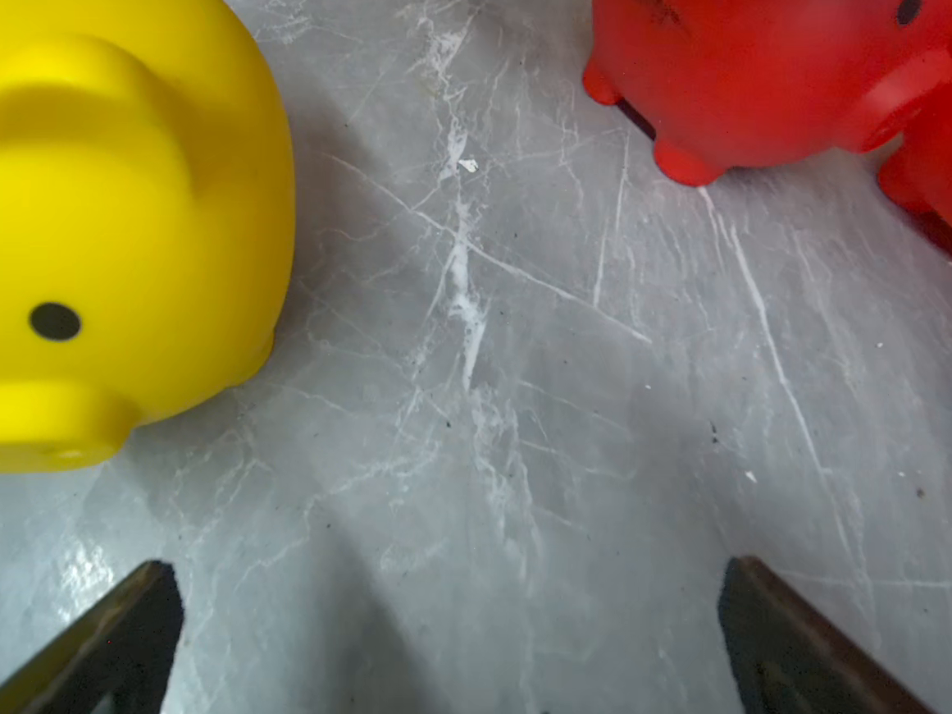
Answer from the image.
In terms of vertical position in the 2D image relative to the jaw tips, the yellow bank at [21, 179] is further up.
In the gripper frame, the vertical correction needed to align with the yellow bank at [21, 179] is 6.1 cm up.
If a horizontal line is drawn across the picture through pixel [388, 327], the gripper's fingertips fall below it.
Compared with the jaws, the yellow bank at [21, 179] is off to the left.
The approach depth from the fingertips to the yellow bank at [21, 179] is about 1 inch.
